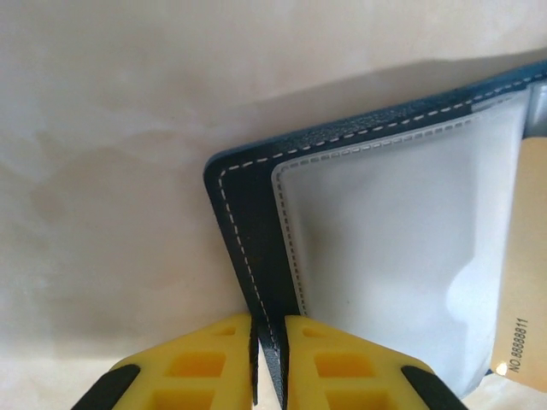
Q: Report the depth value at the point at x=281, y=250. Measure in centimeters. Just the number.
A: 8.3
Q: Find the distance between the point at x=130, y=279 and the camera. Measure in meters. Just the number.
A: 0.082
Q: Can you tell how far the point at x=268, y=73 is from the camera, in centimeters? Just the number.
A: 6.8
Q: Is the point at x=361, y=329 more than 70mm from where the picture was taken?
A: Yep.
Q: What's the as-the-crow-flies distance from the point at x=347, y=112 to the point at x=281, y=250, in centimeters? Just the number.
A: 3.6
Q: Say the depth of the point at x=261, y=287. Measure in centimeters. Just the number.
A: 8.6
